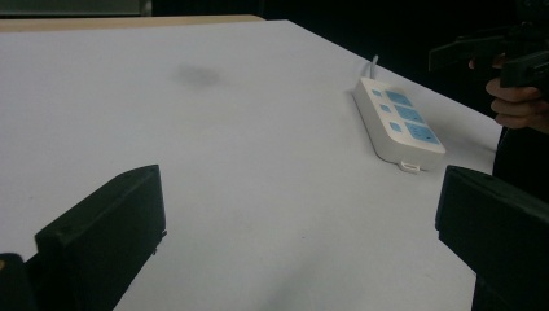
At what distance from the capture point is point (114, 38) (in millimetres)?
372

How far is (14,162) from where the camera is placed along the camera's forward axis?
7.61 inches

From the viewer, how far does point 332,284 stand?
185mm

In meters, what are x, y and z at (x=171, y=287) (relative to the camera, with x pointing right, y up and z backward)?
(-0.059, -0.075, -0.159)

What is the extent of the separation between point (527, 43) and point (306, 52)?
0.32 metres

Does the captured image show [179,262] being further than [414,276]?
No

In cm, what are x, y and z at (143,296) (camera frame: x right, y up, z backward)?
(-7.2, -7.6, -15.2)

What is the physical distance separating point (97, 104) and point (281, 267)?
0.734 feet

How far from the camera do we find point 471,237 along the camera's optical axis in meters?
0.07

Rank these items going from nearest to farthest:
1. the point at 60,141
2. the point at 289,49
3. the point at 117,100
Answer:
the point at 60,141 < the point at 117,100 < the point at 289,49

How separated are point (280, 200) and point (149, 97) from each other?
177 mm

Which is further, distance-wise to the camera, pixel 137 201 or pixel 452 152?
pixel 452 152

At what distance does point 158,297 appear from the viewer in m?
0.15

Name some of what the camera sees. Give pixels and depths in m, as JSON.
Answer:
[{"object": "strip", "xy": [399, 122], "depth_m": 0.331}]

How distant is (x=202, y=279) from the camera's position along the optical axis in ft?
0.55

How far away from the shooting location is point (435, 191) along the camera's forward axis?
296 millimetres

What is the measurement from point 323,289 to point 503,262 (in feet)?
0.44

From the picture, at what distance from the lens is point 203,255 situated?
17.8 cm
